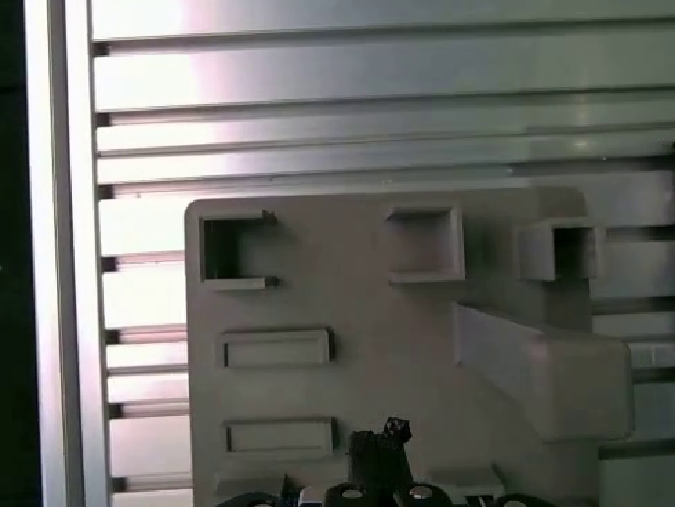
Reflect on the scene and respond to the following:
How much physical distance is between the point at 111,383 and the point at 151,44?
187 mm

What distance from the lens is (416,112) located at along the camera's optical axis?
29.9 centimetres

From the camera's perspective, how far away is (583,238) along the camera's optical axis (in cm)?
26.8

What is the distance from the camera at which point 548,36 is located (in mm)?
300

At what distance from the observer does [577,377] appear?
0.512 ft

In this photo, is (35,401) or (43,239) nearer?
(43,239)

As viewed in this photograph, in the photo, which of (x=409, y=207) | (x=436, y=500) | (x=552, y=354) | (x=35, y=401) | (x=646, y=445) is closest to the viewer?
(x=436, y=500)

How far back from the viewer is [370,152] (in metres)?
0.30

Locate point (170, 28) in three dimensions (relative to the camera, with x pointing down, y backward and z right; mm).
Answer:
(-124, -299, -92)

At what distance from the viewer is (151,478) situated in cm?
29.9

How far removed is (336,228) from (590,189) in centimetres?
14.4

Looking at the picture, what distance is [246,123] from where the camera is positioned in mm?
299

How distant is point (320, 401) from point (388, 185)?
0.12 meters

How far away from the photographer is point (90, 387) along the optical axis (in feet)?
0.98

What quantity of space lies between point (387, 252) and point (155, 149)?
0.14 metres

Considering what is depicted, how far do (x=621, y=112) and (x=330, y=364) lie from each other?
0.701 feet

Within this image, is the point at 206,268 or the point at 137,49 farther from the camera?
the point at 137,49

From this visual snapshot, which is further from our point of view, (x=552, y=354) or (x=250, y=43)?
(x=250, y=43)

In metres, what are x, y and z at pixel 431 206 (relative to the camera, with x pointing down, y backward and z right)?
(-0.022, -0.256, 0.044)

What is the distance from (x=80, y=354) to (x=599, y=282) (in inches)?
11.35

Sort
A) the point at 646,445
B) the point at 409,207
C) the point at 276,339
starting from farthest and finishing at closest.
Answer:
the point at 646,445 > the point at 276,339 > the point at 409,207

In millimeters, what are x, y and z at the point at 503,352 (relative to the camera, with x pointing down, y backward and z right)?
(37, -205, 62)

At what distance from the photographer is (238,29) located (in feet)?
0.98
